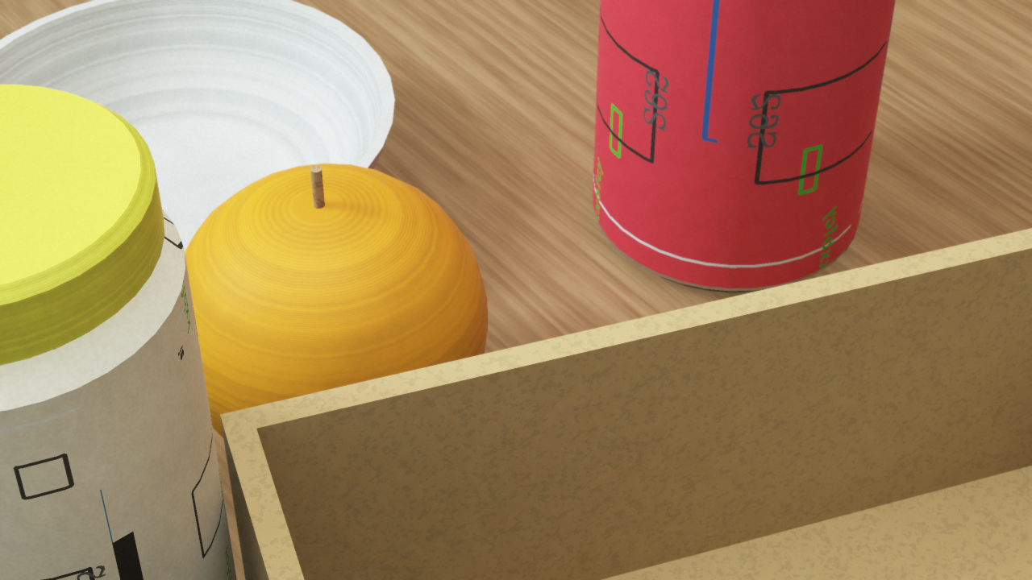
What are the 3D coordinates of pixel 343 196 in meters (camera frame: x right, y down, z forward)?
(-0.039, -0.021, 0.402)

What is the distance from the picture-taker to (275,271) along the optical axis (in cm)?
38.9

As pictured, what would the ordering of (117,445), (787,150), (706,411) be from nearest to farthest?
(117,445)
(706,411)
(787,150)

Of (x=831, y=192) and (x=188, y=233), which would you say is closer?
(x=831, y=192)

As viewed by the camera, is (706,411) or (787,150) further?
(787,150)

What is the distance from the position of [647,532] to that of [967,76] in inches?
8.93

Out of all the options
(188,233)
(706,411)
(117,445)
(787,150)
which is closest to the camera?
(117,445)

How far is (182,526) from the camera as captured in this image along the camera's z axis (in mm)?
307

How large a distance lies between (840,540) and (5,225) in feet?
0.718

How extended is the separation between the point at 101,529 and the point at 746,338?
14.0cm

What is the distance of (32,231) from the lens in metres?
0.266

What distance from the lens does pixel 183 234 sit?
1.616 ft

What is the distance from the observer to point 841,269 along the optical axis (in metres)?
0.488

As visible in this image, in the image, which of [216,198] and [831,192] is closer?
[831,192]

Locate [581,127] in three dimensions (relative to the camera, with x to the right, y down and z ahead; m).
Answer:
(0.020, -0.048, 0.536)

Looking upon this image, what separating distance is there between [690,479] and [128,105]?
22.7 centimetres

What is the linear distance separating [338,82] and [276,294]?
0.144 m

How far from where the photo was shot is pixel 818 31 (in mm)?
424

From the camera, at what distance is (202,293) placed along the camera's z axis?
1.299 feet

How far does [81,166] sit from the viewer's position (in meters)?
0.278

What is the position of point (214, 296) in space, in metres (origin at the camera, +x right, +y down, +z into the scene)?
(-0.066, 0.002, 0.394)

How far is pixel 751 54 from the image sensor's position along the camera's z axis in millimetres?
426
